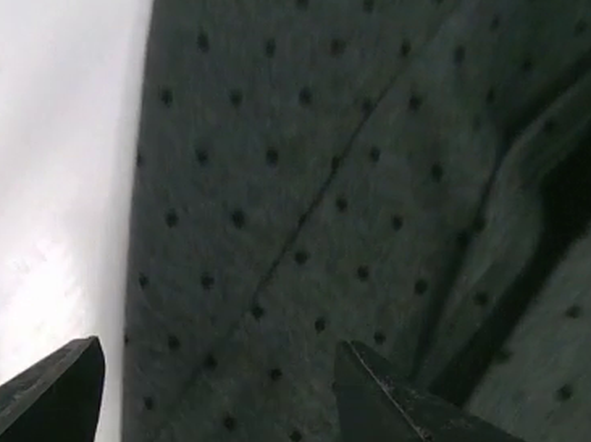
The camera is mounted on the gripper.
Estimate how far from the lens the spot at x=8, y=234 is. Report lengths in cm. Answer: It's 21.0 cm away.
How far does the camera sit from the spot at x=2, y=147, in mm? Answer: Estimated at 210 mm.
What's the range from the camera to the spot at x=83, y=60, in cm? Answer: About 21.4 cm.
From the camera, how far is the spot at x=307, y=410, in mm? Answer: Somewhere near 204 mm.
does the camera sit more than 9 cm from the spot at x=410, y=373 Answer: yep
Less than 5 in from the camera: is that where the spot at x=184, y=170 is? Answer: nope
